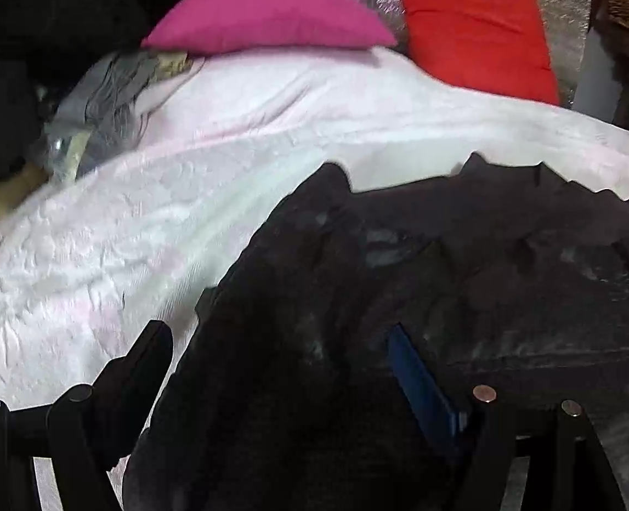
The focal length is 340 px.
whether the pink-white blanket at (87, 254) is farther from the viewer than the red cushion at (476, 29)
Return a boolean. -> false
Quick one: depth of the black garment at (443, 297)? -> 16.2 centimetres or so.
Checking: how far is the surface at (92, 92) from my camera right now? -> Depth: 39.5 centimetres.
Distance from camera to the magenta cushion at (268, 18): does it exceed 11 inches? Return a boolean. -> true
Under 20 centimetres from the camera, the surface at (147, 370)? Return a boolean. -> true
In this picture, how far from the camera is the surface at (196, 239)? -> The surface at (196, 239) sits about 27.7 centimetres away.
